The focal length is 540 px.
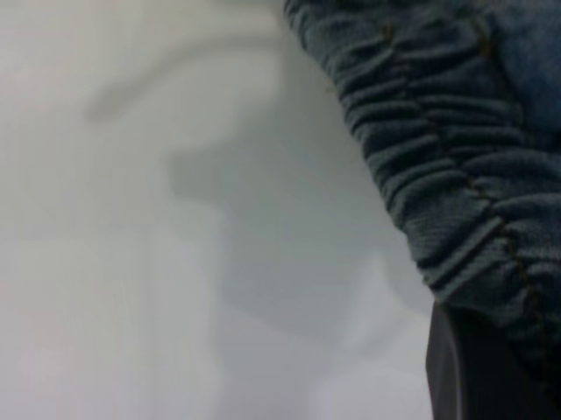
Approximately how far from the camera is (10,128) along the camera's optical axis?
0.298 metres

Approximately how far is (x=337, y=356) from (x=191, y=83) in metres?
0.184

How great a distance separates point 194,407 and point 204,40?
0.219 m

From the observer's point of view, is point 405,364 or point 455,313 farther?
point 405,364

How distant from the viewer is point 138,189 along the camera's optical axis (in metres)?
0.307

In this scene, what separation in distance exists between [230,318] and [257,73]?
14.5cm

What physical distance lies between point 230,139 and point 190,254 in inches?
2.82

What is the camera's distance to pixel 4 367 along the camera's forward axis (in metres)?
0.326

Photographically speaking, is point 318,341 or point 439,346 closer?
point 439,346

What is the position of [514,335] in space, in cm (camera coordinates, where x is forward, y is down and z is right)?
(10.9, 2.4, 4.6)

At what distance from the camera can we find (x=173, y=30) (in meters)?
0.291

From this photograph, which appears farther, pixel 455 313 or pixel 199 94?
pixel 199 94

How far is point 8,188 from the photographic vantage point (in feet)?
1.000

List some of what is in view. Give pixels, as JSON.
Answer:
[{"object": "gathered waistband", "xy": [447, 167]}]

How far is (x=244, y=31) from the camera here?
293mm

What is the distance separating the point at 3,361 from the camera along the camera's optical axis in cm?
32.5

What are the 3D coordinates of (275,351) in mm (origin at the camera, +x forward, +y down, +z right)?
(330, 83, -7)

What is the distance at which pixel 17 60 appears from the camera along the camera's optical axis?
0.291 meters
